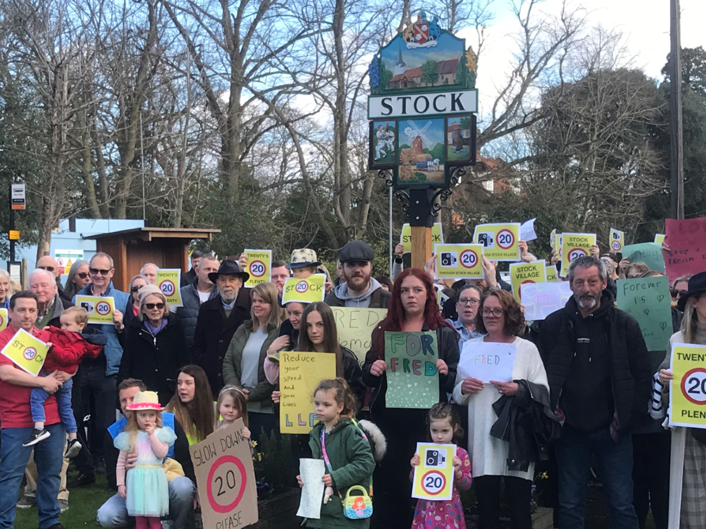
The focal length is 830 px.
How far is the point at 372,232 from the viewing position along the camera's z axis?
28.2 meters

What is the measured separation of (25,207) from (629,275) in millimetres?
19110

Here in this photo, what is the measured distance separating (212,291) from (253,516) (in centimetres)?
395

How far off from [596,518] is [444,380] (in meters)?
1.96

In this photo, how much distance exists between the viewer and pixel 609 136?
26717mm

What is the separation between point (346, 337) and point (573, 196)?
2173 centimetres

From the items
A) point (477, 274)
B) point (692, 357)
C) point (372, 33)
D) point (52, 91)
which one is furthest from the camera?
point (372, 33)

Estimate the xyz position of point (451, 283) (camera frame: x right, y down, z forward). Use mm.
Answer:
(1136, 214, 9543)

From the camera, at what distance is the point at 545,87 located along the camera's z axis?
2718cm

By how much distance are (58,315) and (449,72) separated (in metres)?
4.63

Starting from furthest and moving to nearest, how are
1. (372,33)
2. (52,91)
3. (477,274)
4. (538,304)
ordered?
(372,33)
(52,91)
(477,274)
(538,304)

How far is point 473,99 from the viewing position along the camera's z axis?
8669 mm

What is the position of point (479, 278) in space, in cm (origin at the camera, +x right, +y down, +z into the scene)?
(126, 14, 822)

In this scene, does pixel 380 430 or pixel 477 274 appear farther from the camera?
pixel 477 274

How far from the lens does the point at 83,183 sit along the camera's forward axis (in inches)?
1053

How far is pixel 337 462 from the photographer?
5082mm

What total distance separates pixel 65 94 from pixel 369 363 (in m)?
15.3

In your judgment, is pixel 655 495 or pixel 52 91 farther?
pixel 52 91

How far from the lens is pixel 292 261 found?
7693 mm

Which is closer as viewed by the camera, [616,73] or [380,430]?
[380,430]

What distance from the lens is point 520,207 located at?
2649 cm

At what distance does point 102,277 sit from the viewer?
7999 millimetres

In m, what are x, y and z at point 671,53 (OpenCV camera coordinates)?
(5.40, -3.58, 14.04)
